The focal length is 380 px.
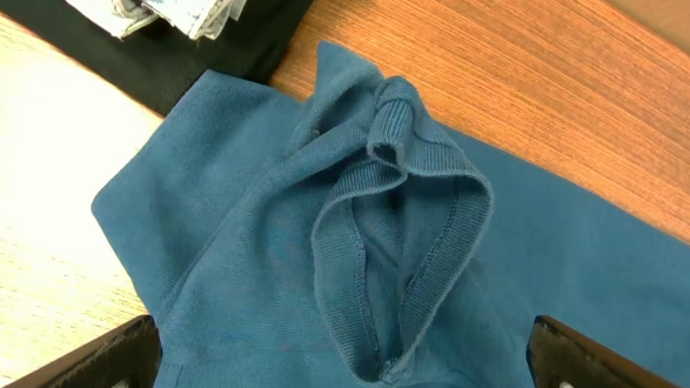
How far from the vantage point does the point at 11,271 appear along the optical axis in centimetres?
20.7

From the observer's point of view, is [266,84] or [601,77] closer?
[266,84]

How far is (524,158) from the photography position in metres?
0.30

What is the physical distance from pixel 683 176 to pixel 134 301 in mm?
447

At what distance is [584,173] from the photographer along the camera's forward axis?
311 mm

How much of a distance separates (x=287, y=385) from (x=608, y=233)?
0.27 m

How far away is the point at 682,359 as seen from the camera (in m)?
0.30

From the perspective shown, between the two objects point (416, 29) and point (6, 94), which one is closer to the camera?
point (6, 94)

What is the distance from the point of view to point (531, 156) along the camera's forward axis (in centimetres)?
30.1

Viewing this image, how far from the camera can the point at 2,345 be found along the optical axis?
0.20m

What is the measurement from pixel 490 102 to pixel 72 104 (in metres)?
0.29

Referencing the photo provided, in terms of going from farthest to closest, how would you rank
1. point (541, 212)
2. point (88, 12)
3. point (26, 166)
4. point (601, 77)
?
point (601, 77)
point (541, 212)
point (26, 166)
point (88, 12)

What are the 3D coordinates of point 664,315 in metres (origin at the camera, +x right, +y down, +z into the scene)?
(0.258, 0.098, 0.300)

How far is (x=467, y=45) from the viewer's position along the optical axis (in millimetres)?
308

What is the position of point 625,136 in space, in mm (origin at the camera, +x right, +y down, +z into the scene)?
(245, -50, 328)

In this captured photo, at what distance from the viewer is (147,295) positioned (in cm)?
20.3

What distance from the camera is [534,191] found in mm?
291

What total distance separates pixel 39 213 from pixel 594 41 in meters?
0.44

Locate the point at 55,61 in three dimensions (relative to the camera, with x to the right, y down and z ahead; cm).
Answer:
(-17.6, -8.1, 23.3)

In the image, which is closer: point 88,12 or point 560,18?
point 88,12

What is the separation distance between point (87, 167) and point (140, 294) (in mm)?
84

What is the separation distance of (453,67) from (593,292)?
0.673 feet

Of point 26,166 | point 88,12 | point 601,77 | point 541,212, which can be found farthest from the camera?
point 601,77
